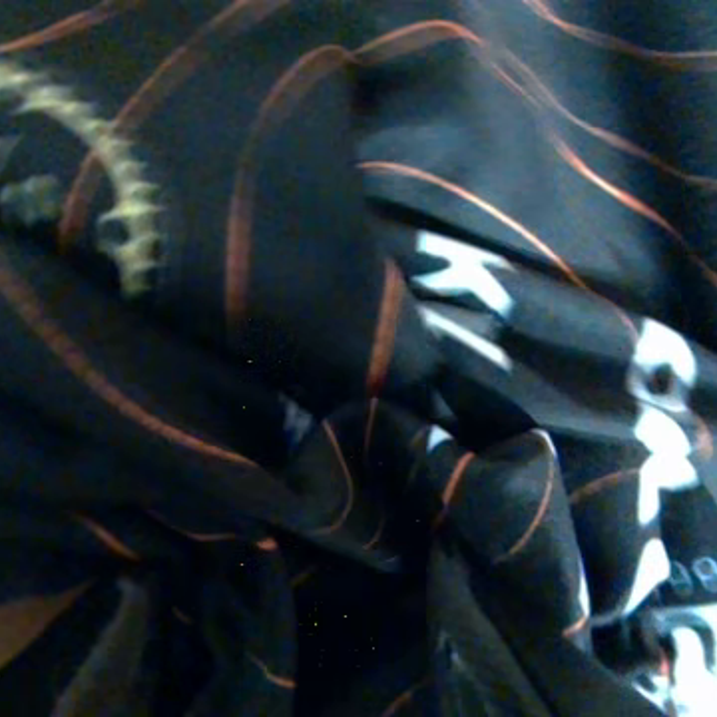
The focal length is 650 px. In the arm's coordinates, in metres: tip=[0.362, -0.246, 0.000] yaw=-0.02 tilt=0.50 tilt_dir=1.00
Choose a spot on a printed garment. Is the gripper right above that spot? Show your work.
Printed garment: pixel (353, 327)
Going straight down, the gripper lands at: (286, 586)
Error right in the image ≈ 0.009 m
Error up in the image ≈ 0.038 m
Image right, in the arm's axes = (cos(yaw), sin(yaw)) = (cos(-0.02), sin(-0.02)) = (1.000, -0.020)
Image up, in the arm's axes = (-sin(yaw), cos(yaw)) = (0.020, 1.000)
Move = error right × image right + error up × image up = 0.009 × (1.000, -0.020) + 0.038 × (0.020, 1.000) = (0.010, 0.038) m
New position = tip + move = (0.362, -0.246) + (0.010, 0.038) = (0.372, -0.208) m
Length of the move = √(0.010² + 0.038²) = 0.039 m
Lined up (within 0.02 m)? 0.039 ≥ 0.02, so no
